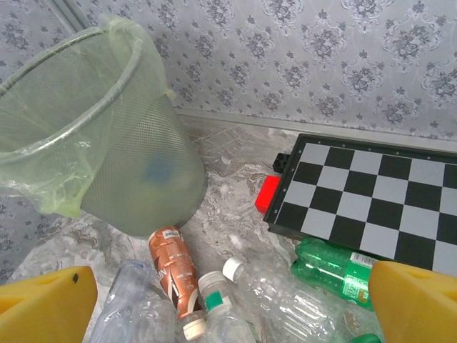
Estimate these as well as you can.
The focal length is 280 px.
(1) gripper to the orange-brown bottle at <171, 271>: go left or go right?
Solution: Left
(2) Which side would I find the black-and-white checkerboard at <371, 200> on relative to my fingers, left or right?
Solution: Right
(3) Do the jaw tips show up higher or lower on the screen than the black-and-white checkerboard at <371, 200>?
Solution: Lower
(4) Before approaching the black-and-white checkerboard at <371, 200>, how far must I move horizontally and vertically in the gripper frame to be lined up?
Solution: 20.1 centimeters to the right, 13.2 centimeters down
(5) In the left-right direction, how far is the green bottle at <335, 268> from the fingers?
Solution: 13.1 centimeters to the right
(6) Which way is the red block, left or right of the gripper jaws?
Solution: Right
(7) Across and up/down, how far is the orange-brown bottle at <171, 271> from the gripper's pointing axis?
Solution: 8.5 centimeters to the left, 23.6 centimeters down
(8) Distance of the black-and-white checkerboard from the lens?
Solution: 39.3 centimeters
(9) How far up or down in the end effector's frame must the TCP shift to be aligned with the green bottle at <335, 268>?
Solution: 18.1 centimeters down
